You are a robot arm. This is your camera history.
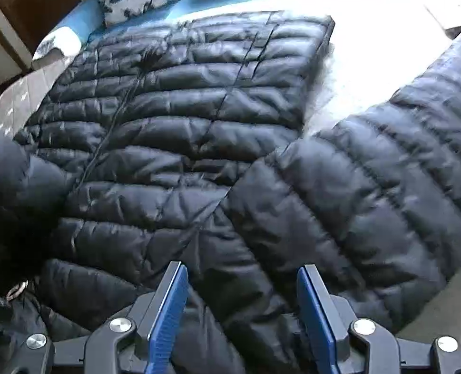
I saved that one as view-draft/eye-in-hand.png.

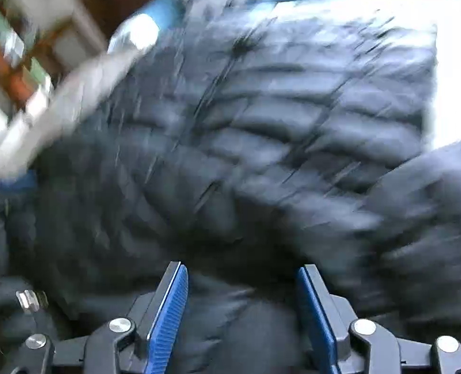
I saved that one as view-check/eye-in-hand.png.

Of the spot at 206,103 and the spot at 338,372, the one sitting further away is the spot at 206,103.
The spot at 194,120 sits 23.2 cm from the camera.
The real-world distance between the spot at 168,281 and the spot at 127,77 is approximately 31.4 cm.
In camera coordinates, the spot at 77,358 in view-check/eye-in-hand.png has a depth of 6.3 cm.
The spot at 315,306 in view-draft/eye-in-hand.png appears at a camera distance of 8.6 cm.
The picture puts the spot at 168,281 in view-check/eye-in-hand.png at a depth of 9.9 cm.
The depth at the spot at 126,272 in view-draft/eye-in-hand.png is 18.2 cm.
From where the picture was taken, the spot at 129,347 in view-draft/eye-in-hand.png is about 7.1 cm away.
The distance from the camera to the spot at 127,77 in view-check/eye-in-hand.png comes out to 33.9 cm.
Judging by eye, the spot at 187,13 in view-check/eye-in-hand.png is 133.4 cm from the camera.
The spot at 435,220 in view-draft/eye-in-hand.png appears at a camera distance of 13.7 cm.
